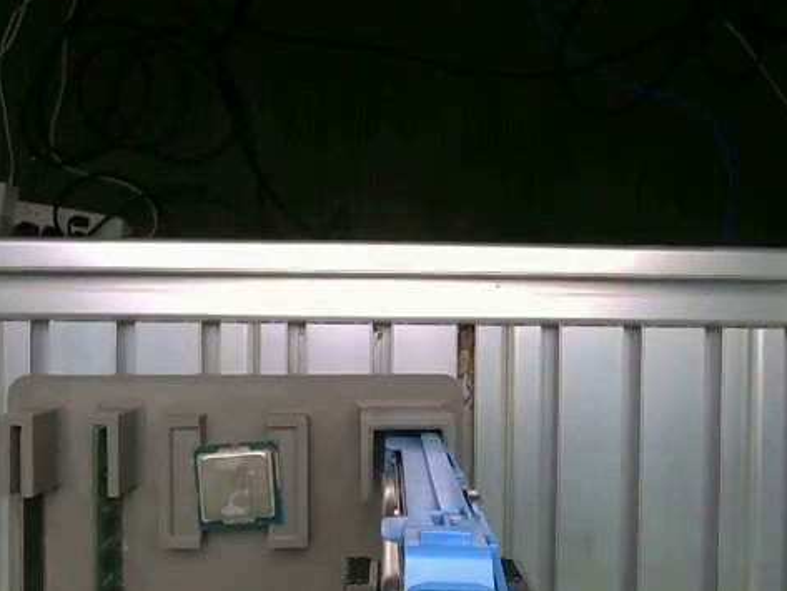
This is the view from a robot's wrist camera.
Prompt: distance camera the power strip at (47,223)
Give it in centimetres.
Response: 109.7 centimetres

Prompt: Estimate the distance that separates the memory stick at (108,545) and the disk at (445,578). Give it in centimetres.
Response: 21.4 centimetres

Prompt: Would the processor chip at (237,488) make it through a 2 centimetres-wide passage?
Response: nope

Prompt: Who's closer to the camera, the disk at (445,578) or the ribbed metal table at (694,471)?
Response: the disk

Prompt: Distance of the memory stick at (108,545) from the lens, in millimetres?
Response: 284 millimetres

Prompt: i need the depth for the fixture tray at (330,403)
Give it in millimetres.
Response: 302 millimetres

